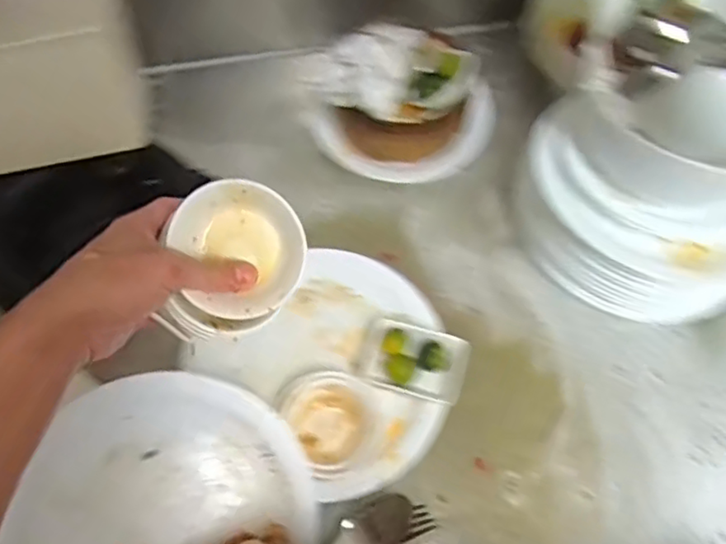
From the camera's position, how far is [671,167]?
1.759ft

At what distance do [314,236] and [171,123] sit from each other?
292 millimetres

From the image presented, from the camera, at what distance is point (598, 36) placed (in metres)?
0.527

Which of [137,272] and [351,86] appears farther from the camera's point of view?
[351,86]

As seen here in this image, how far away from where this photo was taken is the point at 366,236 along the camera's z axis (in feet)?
2.117

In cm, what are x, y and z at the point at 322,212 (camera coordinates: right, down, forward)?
(-4.2, -6.1, 65.4)

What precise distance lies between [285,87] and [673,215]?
519mm

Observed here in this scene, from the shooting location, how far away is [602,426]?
0.564 metres

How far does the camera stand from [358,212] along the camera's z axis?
2.160 ft

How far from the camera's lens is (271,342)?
0.568 m

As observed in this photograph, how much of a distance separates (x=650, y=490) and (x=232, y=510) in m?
0.344

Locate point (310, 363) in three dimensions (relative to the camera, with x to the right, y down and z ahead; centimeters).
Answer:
(-4.7, 8.2, 57.1)

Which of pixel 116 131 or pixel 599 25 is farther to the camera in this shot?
pixel 116 131

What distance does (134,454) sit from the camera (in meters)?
0.486

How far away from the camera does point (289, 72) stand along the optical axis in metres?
0.851

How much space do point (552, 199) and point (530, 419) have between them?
0.196 meters

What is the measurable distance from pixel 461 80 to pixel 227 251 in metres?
0.338

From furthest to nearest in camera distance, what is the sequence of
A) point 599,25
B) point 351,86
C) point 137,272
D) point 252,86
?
point 252,86 > point 351,86 > point 599,25 > point 137,272

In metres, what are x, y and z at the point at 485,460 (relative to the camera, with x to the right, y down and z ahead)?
(0.105, 0.161, 0.548)

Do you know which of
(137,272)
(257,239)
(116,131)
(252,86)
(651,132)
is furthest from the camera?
(252,86)

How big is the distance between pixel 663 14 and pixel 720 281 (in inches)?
9.39

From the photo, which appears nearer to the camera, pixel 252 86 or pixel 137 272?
pixel 137 272

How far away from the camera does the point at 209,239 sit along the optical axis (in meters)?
0.420
